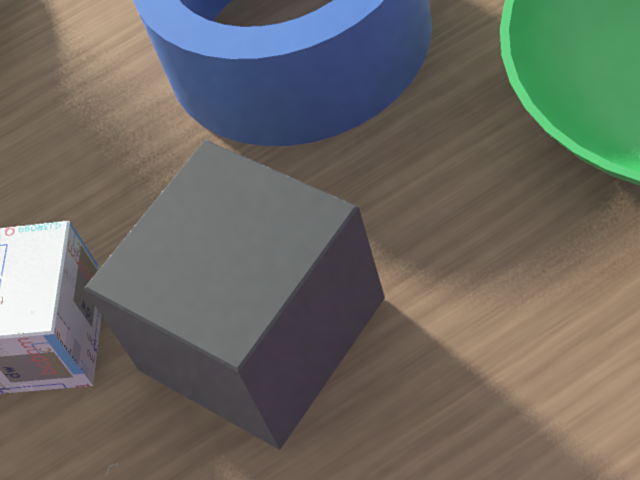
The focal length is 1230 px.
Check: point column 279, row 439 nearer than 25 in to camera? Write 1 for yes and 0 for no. 1
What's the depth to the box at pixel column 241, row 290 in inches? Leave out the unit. 13.9
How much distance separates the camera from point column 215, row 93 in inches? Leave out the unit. 17.1
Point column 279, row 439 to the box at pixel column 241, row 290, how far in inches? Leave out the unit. 2.1
